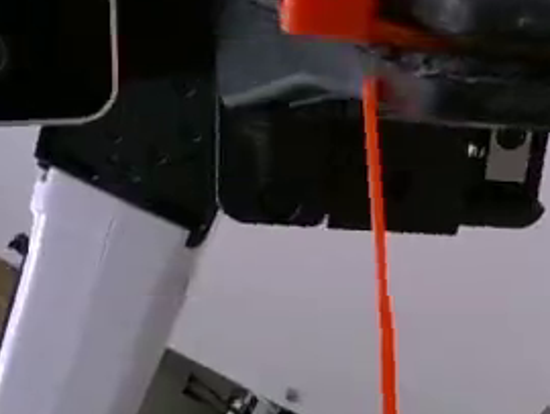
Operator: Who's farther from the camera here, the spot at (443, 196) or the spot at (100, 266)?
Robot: The spot at (100, 266).
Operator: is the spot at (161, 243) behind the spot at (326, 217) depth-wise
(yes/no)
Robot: Yes.
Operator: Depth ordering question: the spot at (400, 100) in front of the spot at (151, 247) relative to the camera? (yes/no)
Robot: Yes.
